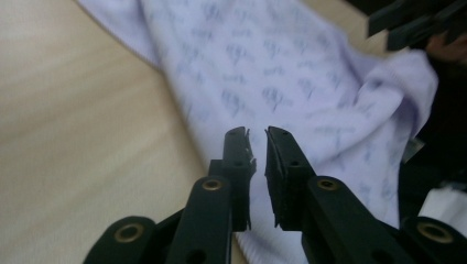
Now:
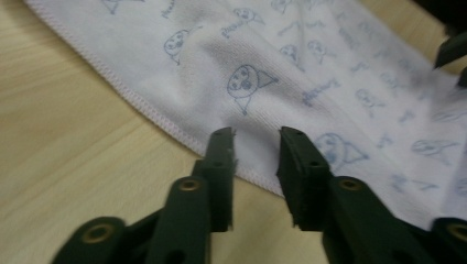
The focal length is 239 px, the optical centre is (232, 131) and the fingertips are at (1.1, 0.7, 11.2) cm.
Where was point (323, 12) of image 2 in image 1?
[264, 9]
